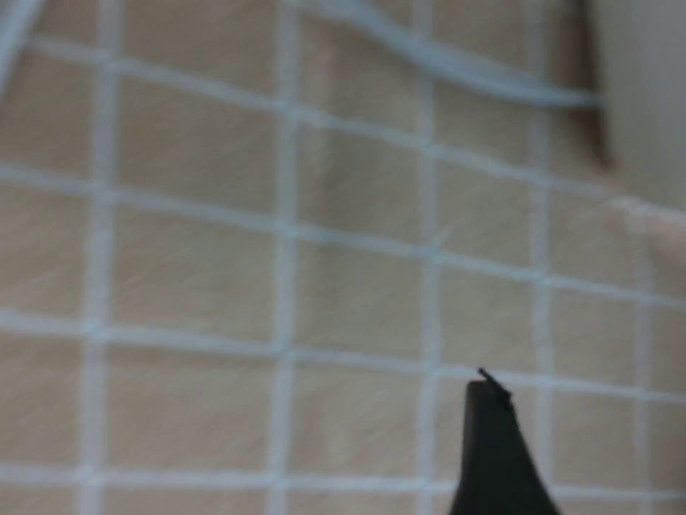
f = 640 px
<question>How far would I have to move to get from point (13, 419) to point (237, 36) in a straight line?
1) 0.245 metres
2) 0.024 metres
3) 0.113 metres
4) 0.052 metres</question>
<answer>3</answer>
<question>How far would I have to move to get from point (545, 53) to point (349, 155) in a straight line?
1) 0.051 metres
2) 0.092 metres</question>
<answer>2</answer>
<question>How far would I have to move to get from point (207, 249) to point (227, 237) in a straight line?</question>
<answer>0.006 metres.</answer>
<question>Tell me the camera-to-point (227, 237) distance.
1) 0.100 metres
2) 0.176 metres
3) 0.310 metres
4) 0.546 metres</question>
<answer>2</answer>
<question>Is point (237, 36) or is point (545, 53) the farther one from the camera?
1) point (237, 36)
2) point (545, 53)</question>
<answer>2</answer>
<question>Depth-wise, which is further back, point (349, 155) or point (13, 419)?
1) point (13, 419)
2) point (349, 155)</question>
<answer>2</answer>
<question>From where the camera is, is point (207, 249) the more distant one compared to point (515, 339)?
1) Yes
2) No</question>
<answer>2</answer>
